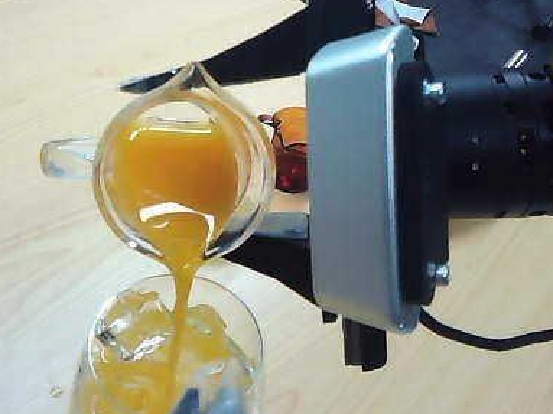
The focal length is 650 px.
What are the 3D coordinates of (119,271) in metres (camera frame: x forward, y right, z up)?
(0.516, -0.123, -0.050)

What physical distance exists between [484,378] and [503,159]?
0.326 metres

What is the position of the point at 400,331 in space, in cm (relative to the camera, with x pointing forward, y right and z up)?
(16.5, 3.1, -3.0)

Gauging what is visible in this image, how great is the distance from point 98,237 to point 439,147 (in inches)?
16.45

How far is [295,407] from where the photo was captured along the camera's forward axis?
18.25 inches

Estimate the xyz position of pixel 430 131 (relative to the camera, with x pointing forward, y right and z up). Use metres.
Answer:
(0.158, 0.037, 0.018)

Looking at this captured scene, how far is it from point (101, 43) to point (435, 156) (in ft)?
2.114

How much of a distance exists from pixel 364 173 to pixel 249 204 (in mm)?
80

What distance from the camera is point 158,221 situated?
22.5 centimetres

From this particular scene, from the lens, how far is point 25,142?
0.598m

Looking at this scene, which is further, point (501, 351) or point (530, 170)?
point (501, 351)

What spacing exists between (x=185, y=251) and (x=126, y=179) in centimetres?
3.2

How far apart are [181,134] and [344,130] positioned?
0.084m

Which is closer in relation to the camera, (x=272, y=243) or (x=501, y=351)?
(x=272, y=243)

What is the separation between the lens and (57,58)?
2.296 feet

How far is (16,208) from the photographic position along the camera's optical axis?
0.541 meters

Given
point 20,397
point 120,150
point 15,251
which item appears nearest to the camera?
point 120,150

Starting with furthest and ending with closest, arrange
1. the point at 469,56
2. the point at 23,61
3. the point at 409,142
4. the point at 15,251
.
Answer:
the point at 469,56, the point at 23,61, the point at 15,251, the point at 409,142

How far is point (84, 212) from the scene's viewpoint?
55.2 centimetres

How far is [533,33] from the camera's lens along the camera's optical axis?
9.171 ft

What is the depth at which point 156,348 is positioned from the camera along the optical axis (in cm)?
25.0

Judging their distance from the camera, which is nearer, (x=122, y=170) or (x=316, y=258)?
(x=316, y=258)

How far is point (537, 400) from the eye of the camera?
1.660 ft
